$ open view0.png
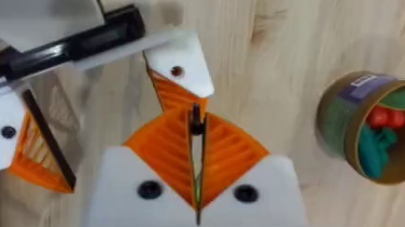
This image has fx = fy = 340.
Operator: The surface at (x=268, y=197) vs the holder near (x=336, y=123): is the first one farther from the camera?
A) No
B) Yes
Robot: A)
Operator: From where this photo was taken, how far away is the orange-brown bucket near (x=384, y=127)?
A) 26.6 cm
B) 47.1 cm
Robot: B)
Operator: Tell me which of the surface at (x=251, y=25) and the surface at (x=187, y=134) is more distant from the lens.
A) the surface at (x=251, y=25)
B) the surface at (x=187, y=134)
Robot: A)
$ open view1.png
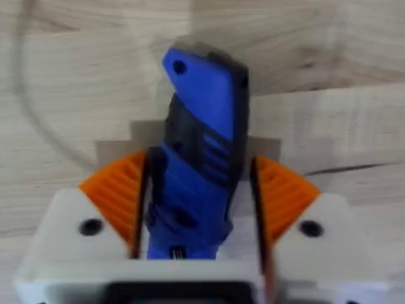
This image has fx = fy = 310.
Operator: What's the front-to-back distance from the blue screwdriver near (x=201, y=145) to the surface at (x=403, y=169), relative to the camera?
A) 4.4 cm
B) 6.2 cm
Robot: B)
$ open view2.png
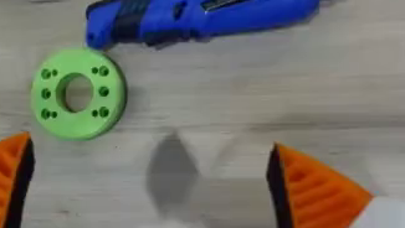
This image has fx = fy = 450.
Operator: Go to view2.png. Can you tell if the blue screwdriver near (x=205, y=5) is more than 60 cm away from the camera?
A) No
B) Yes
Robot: A)
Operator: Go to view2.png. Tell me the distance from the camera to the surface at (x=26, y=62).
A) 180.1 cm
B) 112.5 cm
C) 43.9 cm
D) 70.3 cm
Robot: C)
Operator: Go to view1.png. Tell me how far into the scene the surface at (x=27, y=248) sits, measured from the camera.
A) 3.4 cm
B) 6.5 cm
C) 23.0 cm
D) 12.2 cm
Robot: C)
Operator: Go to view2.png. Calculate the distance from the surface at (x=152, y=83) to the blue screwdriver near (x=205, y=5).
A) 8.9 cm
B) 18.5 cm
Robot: A)
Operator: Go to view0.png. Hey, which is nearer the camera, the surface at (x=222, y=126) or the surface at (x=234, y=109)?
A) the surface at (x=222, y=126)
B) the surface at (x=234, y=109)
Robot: A)
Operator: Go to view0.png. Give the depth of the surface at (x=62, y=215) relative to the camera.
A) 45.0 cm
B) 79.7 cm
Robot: A)
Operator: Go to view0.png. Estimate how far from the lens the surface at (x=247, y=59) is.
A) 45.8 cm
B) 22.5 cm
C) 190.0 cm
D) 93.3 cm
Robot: A)
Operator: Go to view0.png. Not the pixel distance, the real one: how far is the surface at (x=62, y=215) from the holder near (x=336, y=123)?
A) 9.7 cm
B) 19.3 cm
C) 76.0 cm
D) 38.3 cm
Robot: D)
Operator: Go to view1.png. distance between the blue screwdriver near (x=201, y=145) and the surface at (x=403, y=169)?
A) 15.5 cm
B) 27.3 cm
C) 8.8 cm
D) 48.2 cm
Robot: A)
